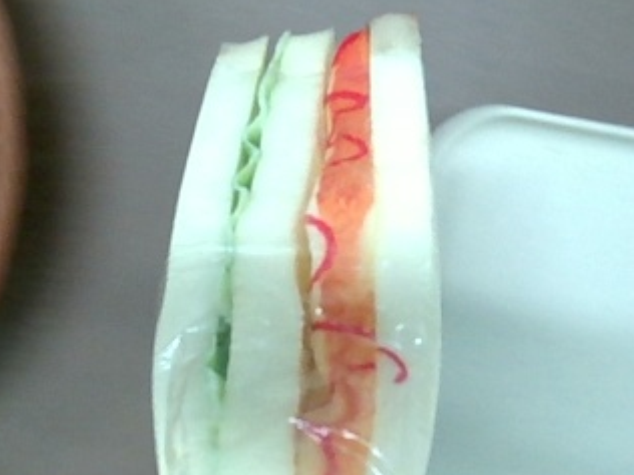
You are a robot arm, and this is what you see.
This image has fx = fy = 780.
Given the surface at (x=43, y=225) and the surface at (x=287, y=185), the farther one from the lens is the surface at (x=43, y=225).
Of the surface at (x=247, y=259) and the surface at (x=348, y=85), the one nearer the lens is the surface at (x=247, y=259).
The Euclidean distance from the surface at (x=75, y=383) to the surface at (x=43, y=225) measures 73 millimeters.
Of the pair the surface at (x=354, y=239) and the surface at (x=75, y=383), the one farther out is the surface at (x=75, y=383).
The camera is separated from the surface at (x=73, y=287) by 350 millimeters.
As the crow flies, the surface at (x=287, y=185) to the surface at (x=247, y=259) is 18 millimeters.
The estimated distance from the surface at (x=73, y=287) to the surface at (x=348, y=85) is 227 millimeters.
